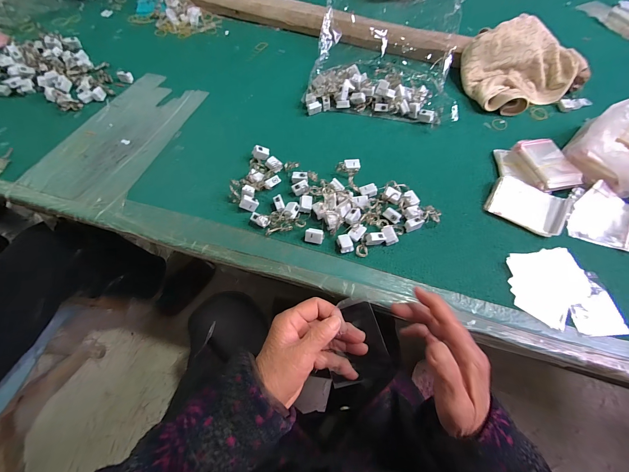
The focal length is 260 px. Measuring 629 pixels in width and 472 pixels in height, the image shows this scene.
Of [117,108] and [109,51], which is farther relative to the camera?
[109,51]

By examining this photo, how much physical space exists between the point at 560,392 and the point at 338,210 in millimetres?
983

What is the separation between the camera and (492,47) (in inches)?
22.42

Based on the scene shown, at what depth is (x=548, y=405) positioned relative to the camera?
80.6 cm

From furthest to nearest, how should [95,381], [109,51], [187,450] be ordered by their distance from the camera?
[95,381] → [109,51] → [187,450]

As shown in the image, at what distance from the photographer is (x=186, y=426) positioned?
230 millimetres

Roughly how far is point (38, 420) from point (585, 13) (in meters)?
2.035

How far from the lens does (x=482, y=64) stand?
0.588m

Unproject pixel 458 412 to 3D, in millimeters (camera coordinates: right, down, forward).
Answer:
(123, 150, 225)

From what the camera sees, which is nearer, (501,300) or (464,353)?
(464,353)

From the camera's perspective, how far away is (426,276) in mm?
398

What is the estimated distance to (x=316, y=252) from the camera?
415 millimetres

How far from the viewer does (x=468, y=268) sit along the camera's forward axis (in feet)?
1.342

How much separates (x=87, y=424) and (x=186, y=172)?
872mm

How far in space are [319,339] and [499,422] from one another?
17.2 centimetres

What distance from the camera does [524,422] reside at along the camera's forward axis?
77.5 centimetres

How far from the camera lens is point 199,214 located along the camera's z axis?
44.5 cm

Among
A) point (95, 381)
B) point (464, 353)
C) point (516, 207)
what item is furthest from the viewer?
point (95, 381)

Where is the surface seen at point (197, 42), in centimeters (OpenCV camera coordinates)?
(-30.0, -49.7, 68.2)

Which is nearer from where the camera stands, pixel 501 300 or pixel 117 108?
pixel 501 300

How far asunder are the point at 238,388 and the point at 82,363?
37.66 inches

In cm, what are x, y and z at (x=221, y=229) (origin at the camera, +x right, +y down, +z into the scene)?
(-15.1, -1.1, 43.0)
